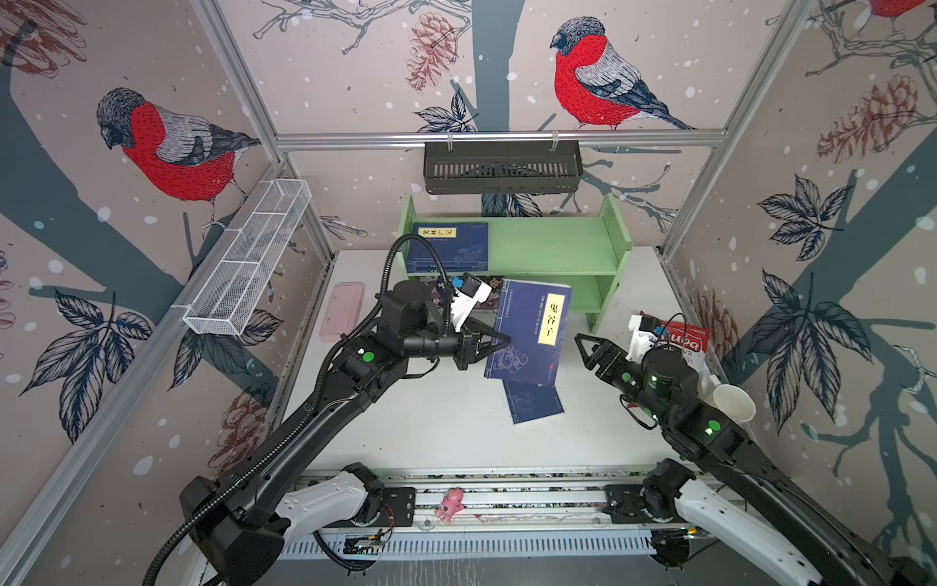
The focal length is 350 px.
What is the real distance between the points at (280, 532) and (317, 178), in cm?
90.0
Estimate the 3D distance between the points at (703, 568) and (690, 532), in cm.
6.0
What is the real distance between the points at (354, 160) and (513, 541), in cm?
101.3
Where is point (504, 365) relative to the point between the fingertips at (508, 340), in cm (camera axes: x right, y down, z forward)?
-0.6, 4.6, 0.5
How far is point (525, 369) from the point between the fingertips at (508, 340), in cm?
6.4
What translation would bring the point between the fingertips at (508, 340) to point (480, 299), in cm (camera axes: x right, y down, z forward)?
-4.9, -7.4, -5.3
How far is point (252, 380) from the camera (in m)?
0.88
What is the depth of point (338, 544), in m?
0.71
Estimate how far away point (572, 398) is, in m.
0.89
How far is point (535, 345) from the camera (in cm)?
63.3
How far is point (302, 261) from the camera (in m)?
1.13
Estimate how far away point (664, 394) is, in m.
0.54
